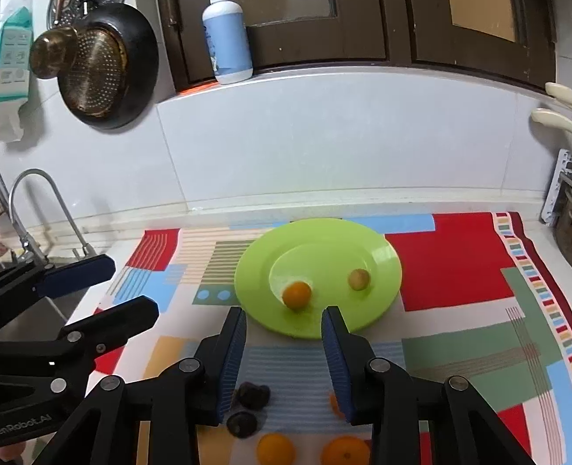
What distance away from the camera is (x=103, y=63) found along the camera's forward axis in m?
0.274

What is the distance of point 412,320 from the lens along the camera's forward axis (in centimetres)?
27.9

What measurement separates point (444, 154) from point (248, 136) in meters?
0.308

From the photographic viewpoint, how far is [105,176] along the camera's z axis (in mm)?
444

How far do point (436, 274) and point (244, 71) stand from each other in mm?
394

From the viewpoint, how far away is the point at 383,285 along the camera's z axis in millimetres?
311

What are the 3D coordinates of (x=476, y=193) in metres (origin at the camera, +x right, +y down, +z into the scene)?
(0.335, -0.072, 0.388)

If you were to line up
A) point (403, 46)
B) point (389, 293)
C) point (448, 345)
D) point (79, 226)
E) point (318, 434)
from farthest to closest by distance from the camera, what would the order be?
point (79, 226), point (403, 46), point (389, 293), point (448, 345), point (318, 434)

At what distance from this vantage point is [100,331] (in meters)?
0.092

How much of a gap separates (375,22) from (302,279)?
408 millimetres

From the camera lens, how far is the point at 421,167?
38.5 cm

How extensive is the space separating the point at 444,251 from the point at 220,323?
0.331 meters

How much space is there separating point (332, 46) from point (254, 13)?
14.0cm

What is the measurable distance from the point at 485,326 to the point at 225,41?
0.501m

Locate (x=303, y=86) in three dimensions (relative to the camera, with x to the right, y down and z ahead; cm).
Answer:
(2.4, -20.1, 33.5)

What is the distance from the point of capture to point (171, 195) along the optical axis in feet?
1.510

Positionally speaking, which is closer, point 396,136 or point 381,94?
point 381,94

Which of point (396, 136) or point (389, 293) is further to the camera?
point (396, 136)

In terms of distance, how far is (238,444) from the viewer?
7.51 inches

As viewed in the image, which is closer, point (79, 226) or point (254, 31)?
point (254, 31)

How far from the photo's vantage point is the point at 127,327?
0.105 m

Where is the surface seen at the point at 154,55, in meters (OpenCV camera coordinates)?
(-0.191, -0.260, 0.300)

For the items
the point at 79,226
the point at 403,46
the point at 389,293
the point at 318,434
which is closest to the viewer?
the point at 318,434
